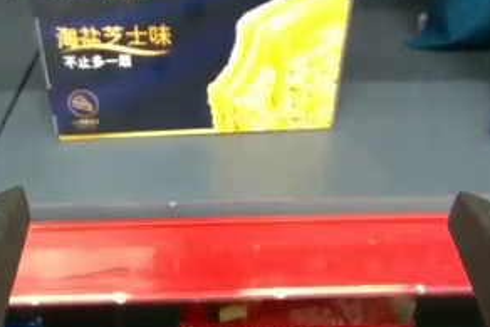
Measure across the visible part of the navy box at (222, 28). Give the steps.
Physical size ~ 18.8 cm
Endpoints: (37, 36), (350, 24)
Size in the image = sqrt((350 - 37)**2 + (36 - 24)**2) = 313 px
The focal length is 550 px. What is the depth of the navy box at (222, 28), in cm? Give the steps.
Depth = focal length * physical size / size in the image = 550 * 18.8 / 313 = 33.0 cm
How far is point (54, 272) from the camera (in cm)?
30.2
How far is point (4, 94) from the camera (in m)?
0.398
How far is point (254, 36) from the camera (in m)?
0.332
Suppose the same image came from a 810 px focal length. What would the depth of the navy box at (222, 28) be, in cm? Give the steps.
Depth = focal length * physical size / size in the image = 810 * 18.8 / 313 = 48.7 cm
